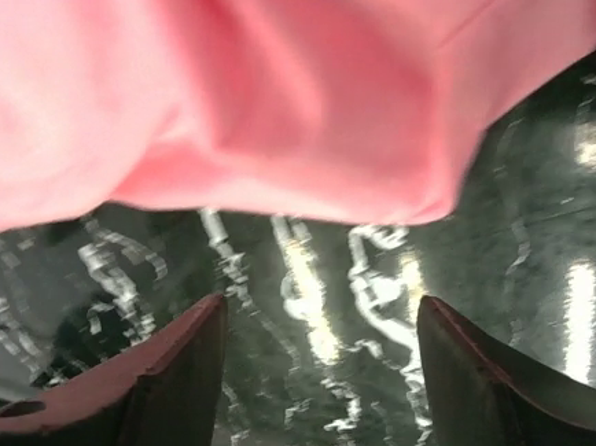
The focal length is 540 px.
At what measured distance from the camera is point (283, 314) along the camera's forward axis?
26.6cm

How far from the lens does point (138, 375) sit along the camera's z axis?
0.297ft

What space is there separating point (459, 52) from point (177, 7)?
0.073 metres

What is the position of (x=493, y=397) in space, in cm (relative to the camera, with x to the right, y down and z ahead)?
(3.0, 2.7, 8.0)

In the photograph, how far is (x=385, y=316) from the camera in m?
0.234

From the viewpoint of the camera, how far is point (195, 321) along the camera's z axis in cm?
12.2

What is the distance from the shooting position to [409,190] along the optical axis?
0.544 feet

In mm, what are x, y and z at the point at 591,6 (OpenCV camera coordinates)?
(66, -49, 118)

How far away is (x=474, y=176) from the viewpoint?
6.76 inches

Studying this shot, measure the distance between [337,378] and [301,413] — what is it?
0.188ft

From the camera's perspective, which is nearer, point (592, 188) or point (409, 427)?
point (592, 188)

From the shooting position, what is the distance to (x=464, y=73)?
0.136 meters

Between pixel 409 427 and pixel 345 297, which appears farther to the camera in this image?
pixel 409 427

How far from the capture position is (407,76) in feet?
0.479

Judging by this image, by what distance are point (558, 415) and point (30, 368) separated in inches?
20.13

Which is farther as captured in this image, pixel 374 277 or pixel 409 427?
pixel 409 427

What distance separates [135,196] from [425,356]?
0.144 m

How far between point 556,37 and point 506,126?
0.036 m

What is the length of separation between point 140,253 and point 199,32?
0.546 feet

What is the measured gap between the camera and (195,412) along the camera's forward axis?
0.113 metres

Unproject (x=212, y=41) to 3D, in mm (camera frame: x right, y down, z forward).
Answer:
(-23, -48, 145)

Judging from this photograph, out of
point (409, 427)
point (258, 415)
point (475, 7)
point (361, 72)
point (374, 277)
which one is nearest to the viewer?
point (475, 7)

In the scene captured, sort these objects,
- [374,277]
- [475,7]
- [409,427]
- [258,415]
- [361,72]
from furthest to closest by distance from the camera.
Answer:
[258,415] → [409,427] → [374,277] → [361,72] → [475,7]
